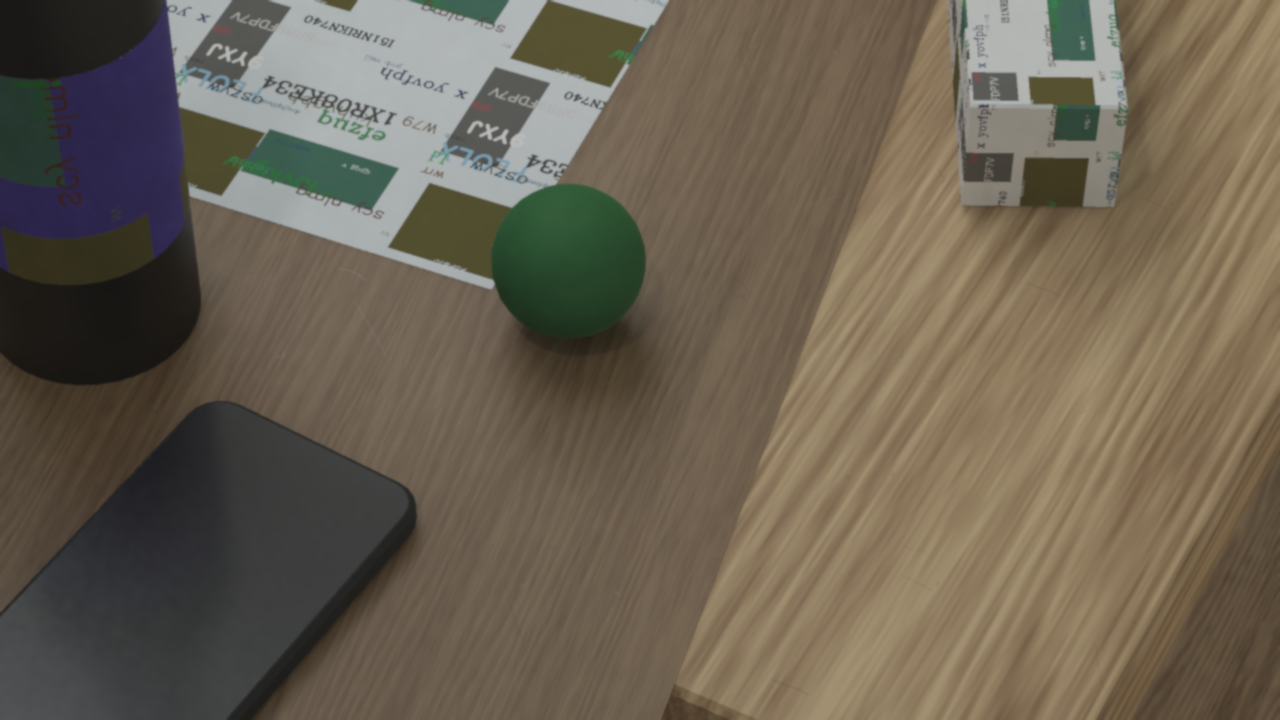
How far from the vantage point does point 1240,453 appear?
100.7 cm

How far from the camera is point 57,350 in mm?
1011

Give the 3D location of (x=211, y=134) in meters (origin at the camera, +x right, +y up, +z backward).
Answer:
(-0.125, 0.066, -1.087)

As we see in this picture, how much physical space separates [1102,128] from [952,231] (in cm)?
5.3

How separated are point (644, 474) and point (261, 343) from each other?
0.382ft

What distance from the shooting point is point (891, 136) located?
1.089m

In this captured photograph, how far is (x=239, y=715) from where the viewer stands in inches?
36.84

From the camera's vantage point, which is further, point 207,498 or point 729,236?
point 729,236

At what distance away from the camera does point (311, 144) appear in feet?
3.558

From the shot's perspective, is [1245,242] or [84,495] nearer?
[84,495]

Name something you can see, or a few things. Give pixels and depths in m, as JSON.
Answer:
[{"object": "ball", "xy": [568, 261], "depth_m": 1.002}]

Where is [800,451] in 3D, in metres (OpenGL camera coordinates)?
(0.043, -0.025, -1.006)

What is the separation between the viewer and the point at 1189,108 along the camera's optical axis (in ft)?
3.602

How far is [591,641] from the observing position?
37.84 inches

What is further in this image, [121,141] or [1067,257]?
[1067,257]

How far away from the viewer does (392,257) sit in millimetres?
1054

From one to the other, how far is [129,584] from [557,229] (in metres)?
0.150

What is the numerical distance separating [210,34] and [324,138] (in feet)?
0.190
